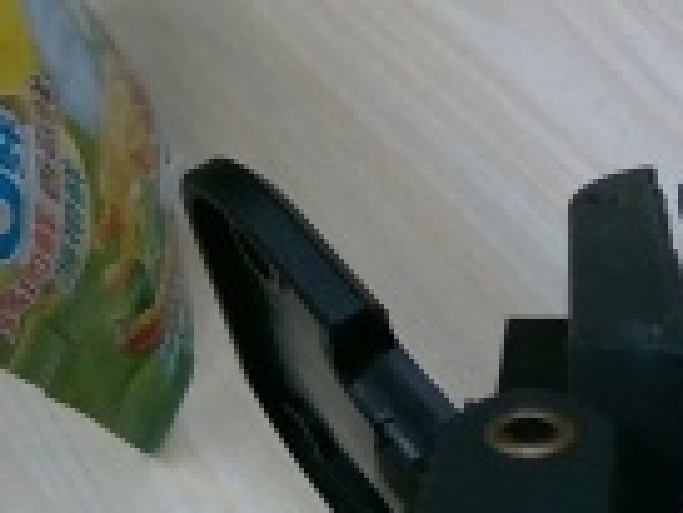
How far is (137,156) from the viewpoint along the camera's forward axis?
0.841 feet

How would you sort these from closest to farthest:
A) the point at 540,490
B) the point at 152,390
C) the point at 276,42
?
the point at 540,490, the point at 152,390, the point at 276,42

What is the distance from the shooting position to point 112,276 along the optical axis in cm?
23.9

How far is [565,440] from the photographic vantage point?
0.232 feet

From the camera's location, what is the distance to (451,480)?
68 millimetres

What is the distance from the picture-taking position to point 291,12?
0.320 m

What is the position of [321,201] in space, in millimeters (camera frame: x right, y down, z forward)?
(-4, -15, 292)

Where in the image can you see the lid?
[291,331]

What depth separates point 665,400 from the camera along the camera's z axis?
3.02 inches

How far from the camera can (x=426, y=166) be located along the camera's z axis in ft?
0.948

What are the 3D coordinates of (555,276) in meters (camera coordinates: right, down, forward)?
(0.054, 0.005, 0.268)

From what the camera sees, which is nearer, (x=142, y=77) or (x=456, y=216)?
(x=456, y=216)

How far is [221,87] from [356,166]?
48mm

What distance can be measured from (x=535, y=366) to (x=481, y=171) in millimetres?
199

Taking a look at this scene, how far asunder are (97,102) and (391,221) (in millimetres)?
80

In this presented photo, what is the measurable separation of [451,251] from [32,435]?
10.9 cm

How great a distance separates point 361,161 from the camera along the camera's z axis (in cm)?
29.4

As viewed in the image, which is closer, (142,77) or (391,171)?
(391,171)
